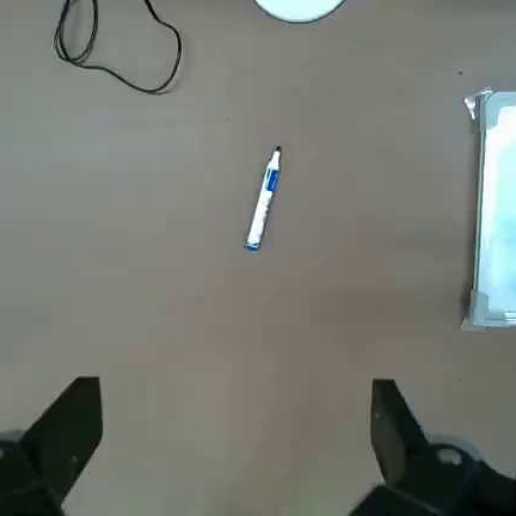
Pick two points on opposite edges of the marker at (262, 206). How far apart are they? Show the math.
True size ≈ 13.4 cm
Edges: (251, 248), (279, 147)
Apparent size = √((279 - 251)² + (248 - 147)²) = 105 px
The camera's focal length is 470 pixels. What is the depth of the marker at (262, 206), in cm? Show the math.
Depth = focal length × true size / apparent size = 470 × 13.4 / 105 = 60.0 cm
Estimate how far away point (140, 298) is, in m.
0.625
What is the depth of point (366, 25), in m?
0.574
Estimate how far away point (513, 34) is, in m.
0.567
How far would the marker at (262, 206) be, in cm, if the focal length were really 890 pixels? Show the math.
Depth = focal length × true size / apparent size = 890 × 13.4 / 105 = 113.6 cm
